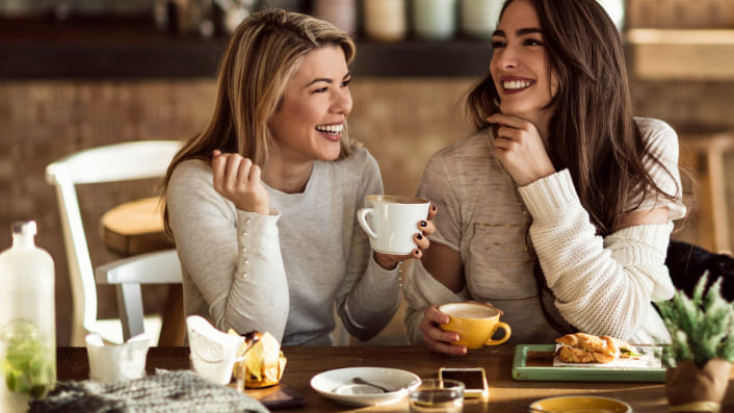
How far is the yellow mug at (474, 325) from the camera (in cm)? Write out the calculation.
Endpoints: (441, 326), (510, 326)
True span ≈ 10.4 cm
Span in pixels = 510 - 441 = 69 px
Focal length ≈ 2140 px
Depth = focal length · true span / span in pixels = 2140 · 10.4 / 69 = 322.6 cm
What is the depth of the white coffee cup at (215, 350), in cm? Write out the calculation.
Endpoints: (185, 320), (245, 346)
True span ≈ 9.1 cm
Span in pixels = √((245 - 185)² + (346 - 320)²) = 65 px
Depth = focal length · true span / span in pixels = 2140 · 9.1 / 65 = 299.6 cm
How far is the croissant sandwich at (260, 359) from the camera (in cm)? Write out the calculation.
Endpoints: (257, 331), (257, 388)
True span ≈ 8.2 cm
Span in pixels = 388 - 331 = 57 px
Depth = focal length · true span / span in pixels = 2140 · 8.2 / 57 = 307.9 cm
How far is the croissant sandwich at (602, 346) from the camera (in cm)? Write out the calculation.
Endpoints: (556, 353), (638, 353)
True span ≈ 12.1 cm
Span in pixels = 638 - 556 = 82 px
Depth = focal length · true span / span in pixels = 2140 · 12.1 / 82 = 315.8 cm
